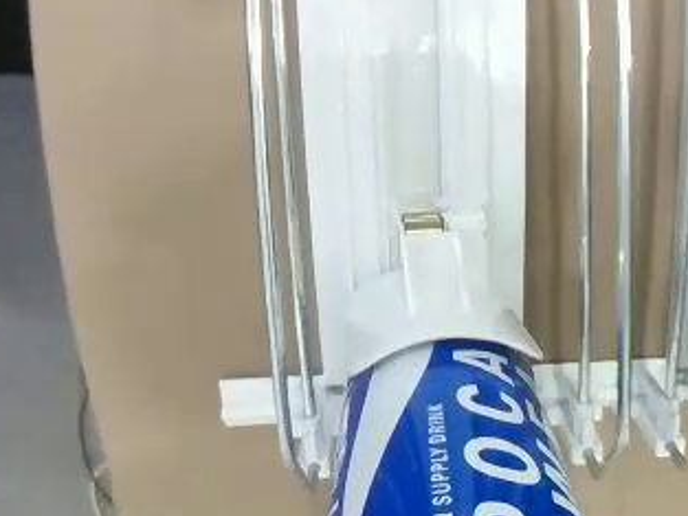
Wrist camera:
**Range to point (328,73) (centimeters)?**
The camera is 22.9 cm from point (328,73).

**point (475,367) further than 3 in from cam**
yes

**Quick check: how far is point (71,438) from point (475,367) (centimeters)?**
Straight line: 128.8 cm.

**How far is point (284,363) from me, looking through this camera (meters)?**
Approximately 0.254 m.

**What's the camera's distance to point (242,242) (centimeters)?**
It's roughly 25.1 cm from the lens.

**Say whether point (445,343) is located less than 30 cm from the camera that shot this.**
yes

